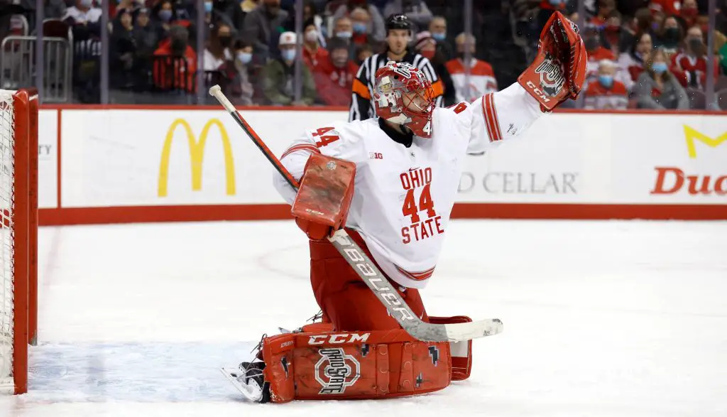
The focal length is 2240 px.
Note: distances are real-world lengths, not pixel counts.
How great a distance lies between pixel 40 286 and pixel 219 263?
1758 millimetres

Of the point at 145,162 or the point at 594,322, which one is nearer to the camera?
the point at 594,322

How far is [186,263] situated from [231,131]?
162 inches

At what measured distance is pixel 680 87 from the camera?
16922 millimetres

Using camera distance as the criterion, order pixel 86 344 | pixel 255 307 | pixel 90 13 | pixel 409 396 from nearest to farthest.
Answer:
pixel 409 396 → pixel 86 344 → pixel 255 307 → pixel 90 13

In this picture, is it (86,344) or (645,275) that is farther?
(645,275)

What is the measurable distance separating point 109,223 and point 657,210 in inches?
166

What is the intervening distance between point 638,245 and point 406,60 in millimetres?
2633

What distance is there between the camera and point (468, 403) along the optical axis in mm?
6082

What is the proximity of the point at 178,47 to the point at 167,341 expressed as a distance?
8.16 meters

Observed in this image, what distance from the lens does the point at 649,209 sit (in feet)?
55.0

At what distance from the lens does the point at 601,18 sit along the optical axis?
17.0 metres

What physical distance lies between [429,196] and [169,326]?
2197 mm

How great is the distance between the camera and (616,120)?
16.7 meters

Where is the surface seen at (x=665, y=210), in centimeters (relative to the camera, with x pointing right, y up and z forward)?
(226, -2, 1675)

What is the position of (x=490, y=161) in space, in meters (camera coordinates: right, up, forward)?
(0.94, 0.35, 16.53)

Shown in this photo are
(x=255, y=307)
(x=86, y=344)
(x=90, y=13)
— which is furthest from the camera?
(x=90, y=13)

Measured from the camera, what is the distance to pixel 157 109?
1547cm

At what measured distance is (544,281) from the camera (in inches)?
424

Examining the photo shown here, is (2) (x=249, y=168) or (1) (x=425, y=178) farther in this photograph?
(2) (x=249, y=168)

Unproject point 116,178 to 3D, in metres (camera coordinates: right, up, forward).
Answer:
(-1.68, 0.20, 15.23)

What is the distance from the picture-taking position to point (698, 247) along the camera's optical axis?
13.6 m

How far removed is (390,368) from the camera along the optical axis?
6117 mm
